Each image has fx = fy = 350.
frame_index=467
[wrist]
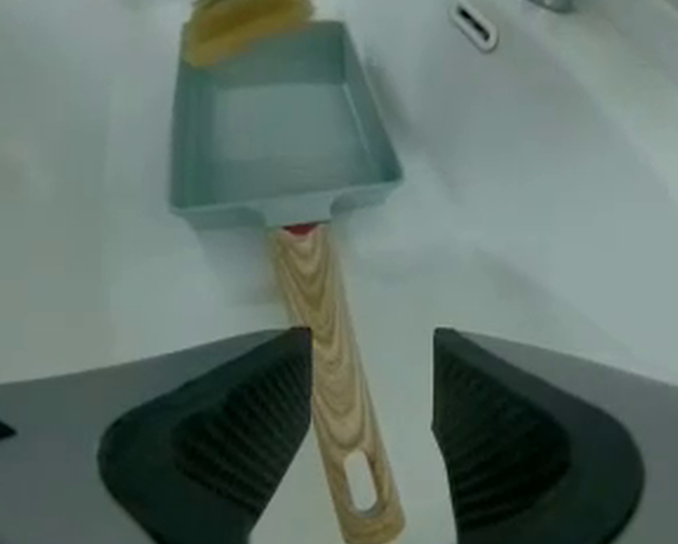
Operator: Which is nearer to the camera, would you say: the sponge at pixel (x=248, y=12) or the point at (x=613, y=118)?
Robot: The point at (x=613, y=118)
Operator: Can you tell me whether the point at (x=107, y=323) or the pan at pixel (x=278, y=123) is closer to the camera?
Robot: The point at (x=107, y=323)
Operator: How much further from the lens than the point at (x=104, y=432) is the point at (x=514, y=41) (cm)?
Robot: 12.0 centimeters
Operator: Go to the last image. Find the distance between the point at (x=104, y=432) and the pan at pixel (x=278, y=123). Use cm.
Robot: 27.9 centimeters
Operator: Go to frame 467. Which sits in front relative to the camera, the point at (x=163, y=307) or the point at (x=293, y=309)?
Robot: The point at (x=293, y=309)
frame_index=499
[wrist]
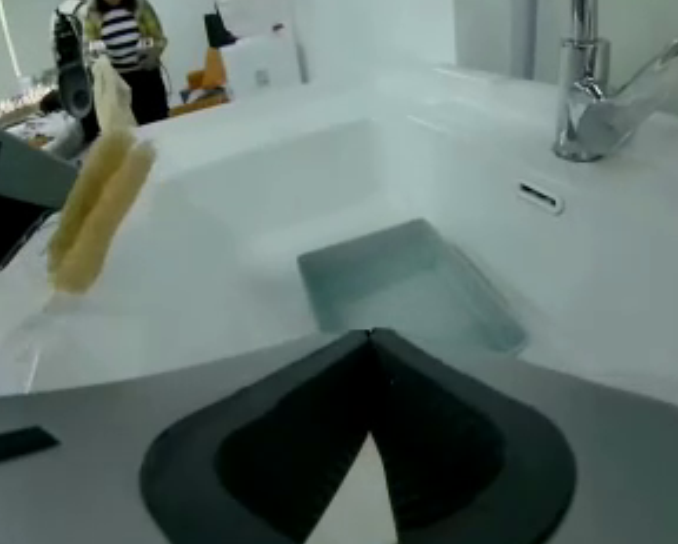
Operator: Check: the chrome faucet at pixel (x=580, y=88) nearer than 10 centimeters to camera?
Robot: No
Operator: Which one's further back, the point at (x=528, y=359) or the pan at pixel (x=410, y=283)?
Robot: The pan at pixel (x=410, y=283)
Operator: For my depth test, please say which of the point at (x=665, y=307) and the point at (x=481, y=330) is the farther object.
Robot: The point at (x=481, y=330)
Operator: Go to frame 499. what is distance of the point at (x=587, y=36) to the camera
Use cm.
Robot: 20.6 centimeters
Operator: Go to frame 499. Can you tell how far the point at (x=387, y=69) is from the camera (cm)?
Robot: 60.9 centimeters
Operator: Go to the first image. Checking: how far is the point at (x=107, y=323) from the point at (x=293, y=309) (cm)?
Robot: 13.2 centimeters
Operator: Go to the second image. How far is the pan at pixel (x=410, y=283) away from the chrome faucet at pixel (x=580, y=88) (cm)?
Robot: 26.2 centimeters
